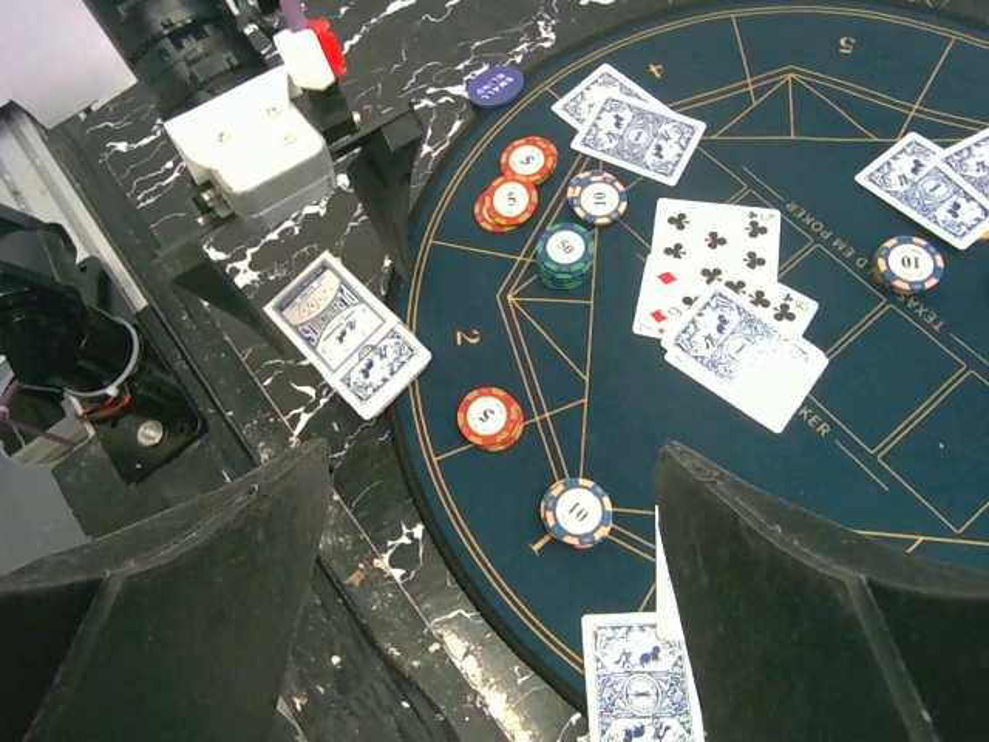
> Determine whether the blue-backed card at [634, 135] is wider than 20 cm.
No.
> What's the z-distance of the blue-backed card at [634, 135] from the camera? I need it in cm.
47.4
